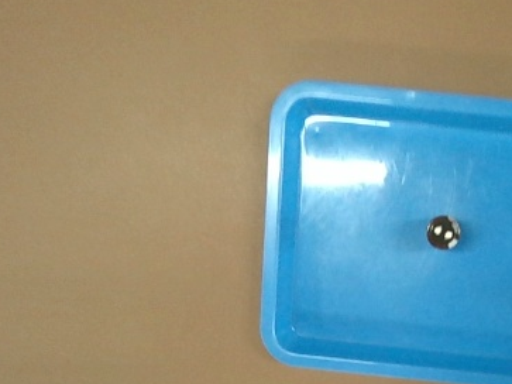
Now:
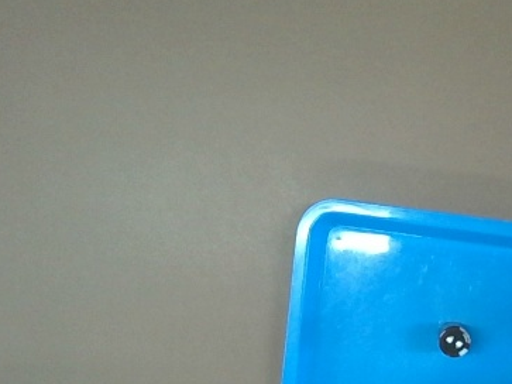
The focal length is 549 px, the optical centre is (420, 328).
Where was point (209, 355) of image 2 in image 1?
[186, 260]
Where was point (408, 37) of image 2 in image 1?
out of view
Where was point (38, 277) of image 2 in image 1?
[1, 182]
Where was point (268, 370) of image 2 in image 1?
[249, 275]
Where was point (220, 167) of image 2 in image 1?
[185, 53]
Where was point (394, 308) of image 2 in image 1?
[379, 203]
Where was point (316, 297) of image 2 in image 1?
[295, 193]
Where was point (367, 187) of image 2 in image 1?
[344, 69]
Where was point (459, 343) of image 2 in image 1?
[448, 234]
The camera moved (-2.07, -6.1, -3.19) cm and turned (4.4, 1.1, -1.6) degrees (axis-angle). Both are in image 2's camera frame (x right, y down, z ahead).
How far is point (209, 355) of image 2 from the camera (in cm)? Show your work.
Same point in image 1: (186, 260)
Lens distortion: small
Corrected for the turn = (186, 260) rotated by (-4.4, -1.1, 1.6) degrees = (177, 295)
Shift in y = 295 - 355 = -60 px
Pixels from centre = 295 - 328 = -33 px
Depth = (focal length * move down - pixels from centre * move ahead) / shift = (549 * (-6.1) - (-33) * (-3.19)) / (-60) = (-3348.9 - 105.27) / (-60) = -3454.17 / (-60) = 57.6 cm
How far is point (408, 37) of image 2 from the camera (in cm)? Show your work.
Same point in image 1: out of view, so can't triangulate
Depth by eye ~ 54.0 cm
